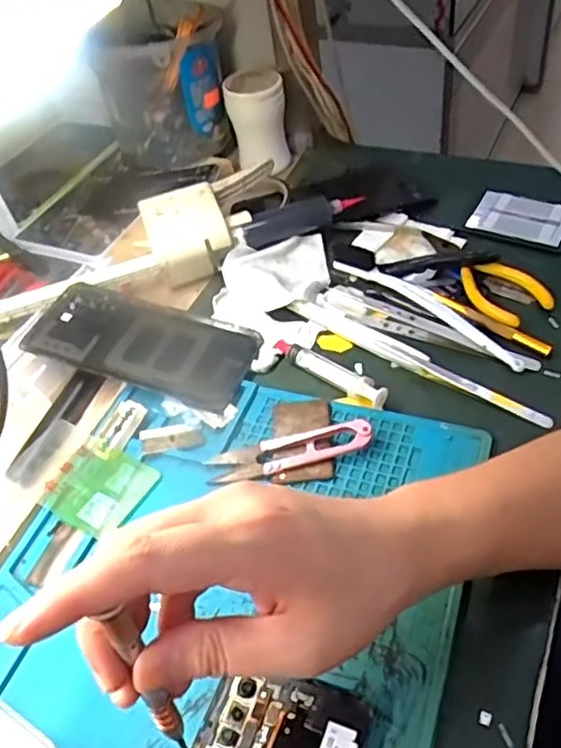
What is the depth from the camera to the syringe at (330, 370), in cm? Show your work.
Edge pixels: (275, 343), (385, 402)
Physical span across the view ≈ 8.6 cm
Span in pixels = √((385 − 275)² + (402 − 343)²) = 125 px
Focal length ≈ 650 px
Depth = focal length × physical span / span in pixels = 650 × 8.6 / 125 = 44.7 cm
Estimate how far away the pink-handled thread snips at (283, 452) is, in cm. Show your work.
Edge pixels: (213, 480), (374, 432)
Physical span across the view ≈ 10.3 cm
Span in pixels = √((374 − 213)² + (480 − 432)²) = 168 px
Depth = focal length × physical span / span in pixels = 650 × 10.3 / 168 = 39.9 cm
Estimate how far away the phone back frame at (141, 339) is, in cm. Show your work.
Edge pixels: (40, 316), (244, 377)
Physical span across the view ≈ 15.3 cm
Span in pixels = √((244 − 40)² + (377 − 316)²) = 213 px
Depth = focal length × physical span / span in pixels = 650 × 15.3 / 213 = 46.7 cm
